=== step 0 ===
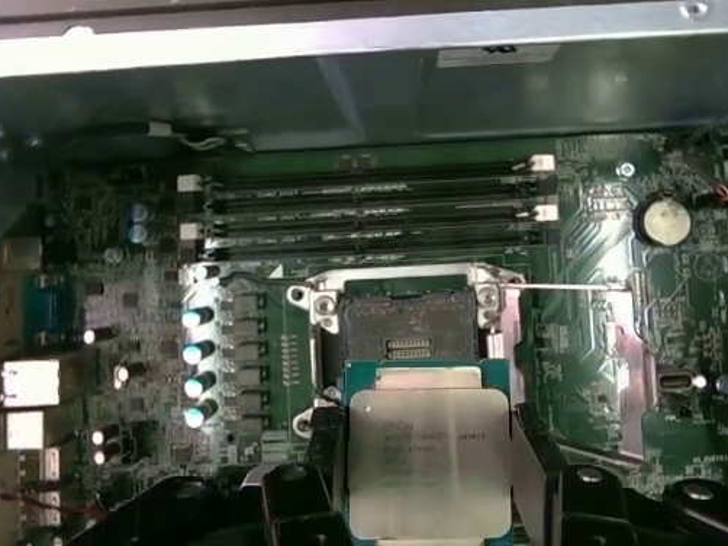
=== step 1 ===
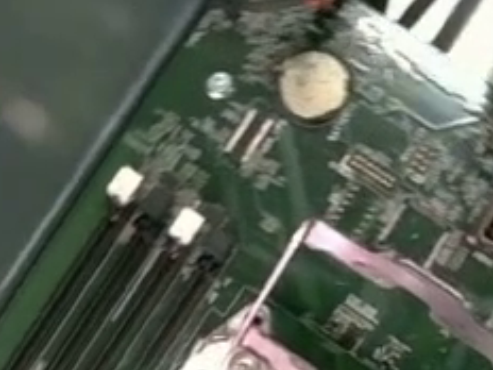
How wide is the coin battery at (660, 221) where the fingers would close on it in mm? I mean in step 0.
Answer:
24 mm
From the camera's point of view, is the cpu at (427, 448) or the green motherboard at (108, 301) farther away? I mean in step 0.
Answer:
the green motherboard
